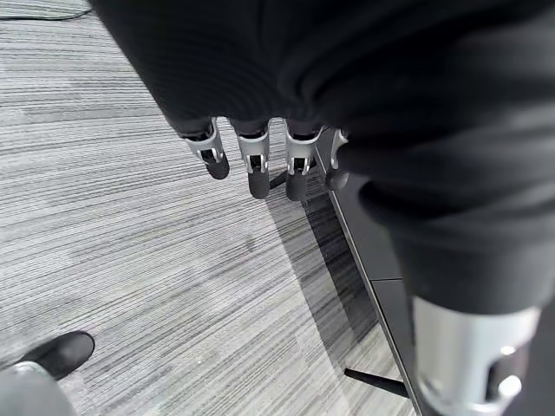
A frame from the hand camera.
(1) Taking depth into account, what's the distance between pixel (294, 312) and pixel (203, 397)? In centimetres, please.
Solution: 29.7 centimetres
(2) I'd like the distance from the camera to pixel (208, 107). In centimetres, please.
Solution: 8.1 centimetres
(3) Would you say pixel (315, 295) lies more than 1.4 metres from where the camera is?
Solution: no
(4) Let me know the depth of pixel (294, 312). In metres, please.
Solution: 0.761 metres
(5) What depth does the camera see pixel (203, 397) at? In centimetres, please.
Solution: 57.2 centimetres
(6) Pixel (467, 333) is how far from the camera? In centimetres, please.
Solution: 6.7 centimetres
